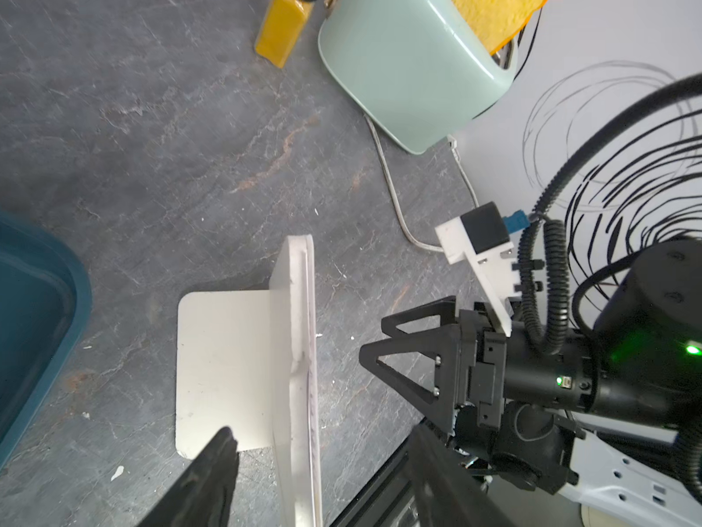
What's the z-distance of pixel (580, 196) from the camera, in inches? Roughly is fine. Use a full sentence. The distance between the lens and pixel (580, 196) is 21 inches.
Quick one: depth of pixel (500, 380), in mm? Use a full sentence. The distance between the lens and pixel (500, 380) is 208 millimetres.
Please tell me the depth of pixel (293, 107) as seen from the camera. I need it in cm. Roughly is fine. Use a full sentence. Along the camera's viewing axis, pixel (293, 107) is 39 centimetres out.
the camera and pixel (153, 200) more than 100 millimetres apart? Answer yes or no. yes
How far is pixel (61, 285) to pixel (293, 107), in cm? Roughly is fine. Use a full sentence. The distance from pixel (61, 285) to pixel (293, 107) is 32 centimetres.
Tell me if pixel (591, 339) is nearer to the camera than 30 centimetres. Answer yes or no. yes
